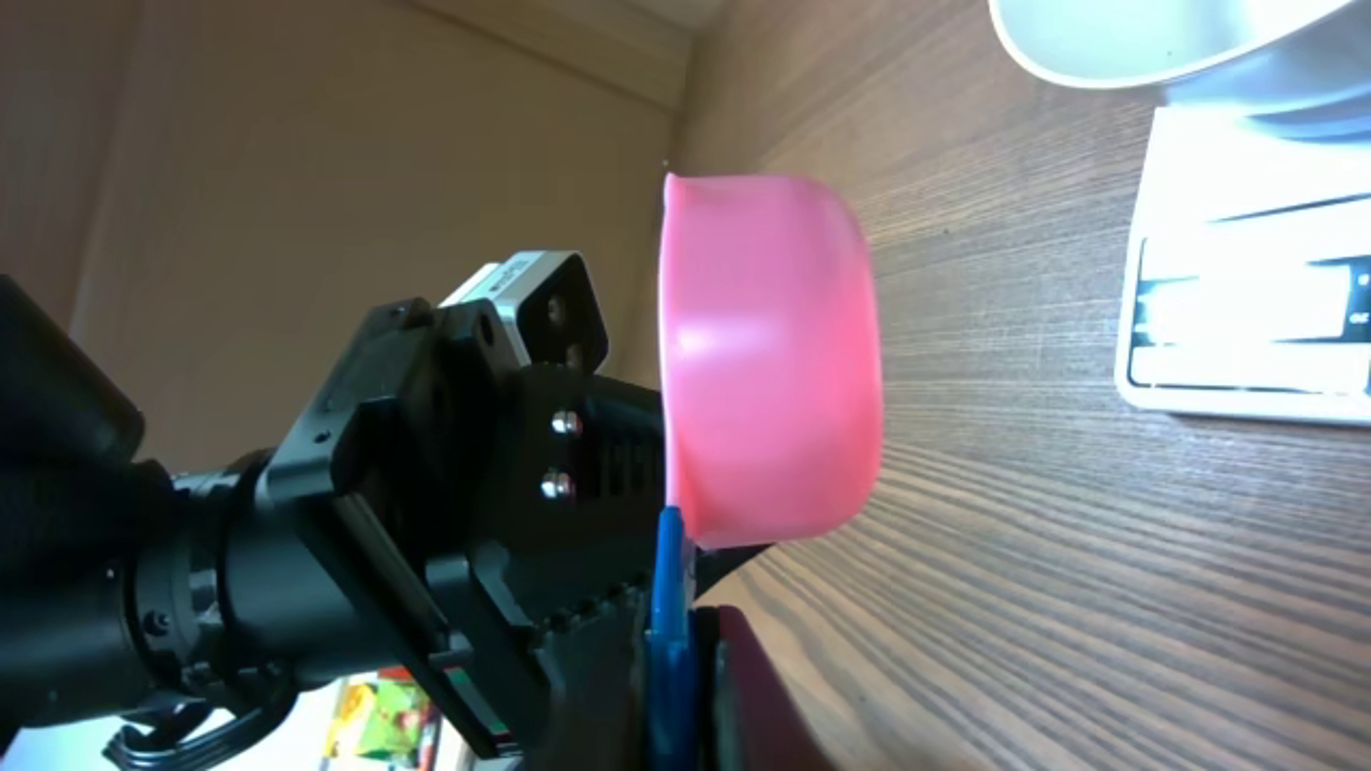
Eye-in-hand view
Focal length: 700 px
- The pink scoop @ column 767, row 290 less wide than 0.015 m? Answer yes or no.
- no
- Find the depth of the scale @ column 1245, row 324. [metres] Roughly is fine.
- approximately 0.21 m
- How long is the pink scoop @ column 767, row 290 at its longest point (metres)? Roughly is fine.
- approximately 0.06 m
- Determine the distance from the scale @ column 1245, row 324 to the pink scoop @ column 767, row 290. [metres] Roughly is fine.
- approximately 0.19 m
